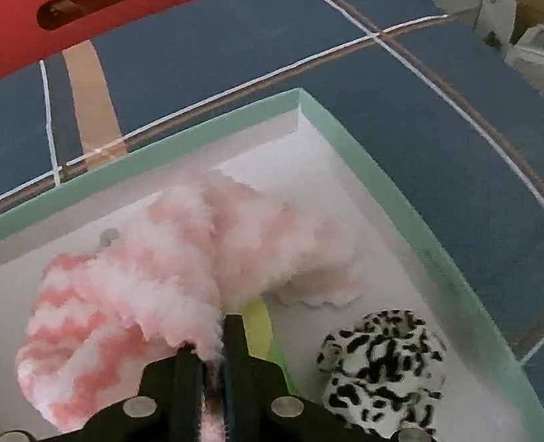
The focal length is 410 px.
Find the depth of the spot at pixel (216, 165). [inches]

8 in

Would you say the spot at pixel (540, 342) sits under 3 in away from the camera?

no

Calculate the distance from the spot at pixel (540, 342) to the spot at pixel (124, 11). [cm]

45 cm

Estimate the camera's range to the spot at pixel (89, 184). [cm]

18 cm

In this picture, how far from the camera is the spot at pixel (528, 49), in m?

0.42 m

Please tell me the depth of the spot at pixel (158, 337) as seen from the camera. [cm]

11 cm

